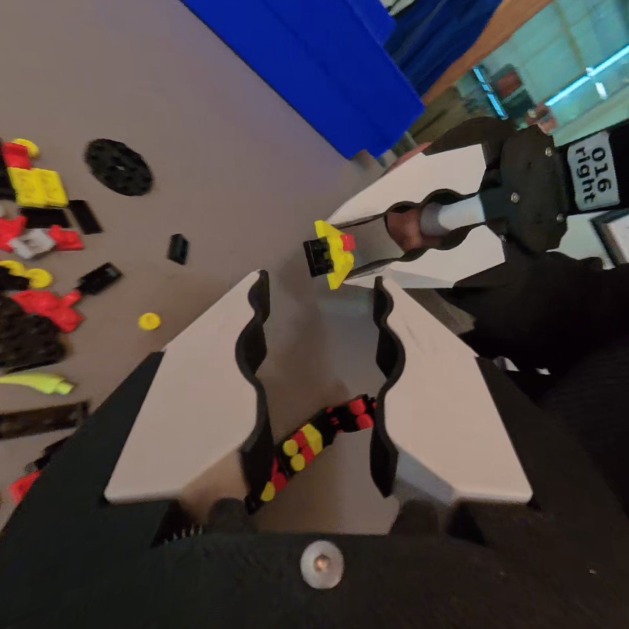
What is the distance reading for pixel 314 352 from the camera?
0.804 ft

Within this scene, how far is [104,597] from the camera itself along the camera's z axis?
0.05 m

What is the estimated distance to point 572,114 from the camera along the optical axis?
4396 millimetres

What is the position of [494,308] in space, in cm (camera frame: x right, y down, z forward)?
(19.1, -0.6, 37.7)

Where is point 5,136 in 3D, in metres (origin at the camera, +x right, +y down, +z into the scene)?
(-0.129, -0.075, 0.161)

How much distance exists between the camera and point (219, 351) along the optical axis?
0.10 meters

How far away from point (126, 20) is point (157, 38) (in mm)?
21

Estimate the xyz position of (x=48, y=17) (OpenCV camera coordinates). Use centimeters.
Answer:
(-14.1, -16.0, 20.4)

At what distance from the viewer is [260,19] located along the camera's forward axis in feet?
1.04

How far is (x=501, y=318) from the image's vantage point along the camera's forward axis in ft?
1.26

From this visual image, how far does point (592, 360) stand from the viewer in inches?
11.73

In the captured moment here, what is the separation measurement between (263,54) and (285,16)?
0.125ft

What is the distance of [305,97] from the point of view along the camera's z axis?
37.3cm

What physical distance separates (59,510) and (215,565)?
30mm

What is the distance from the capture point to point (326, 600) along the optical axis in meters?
0.05
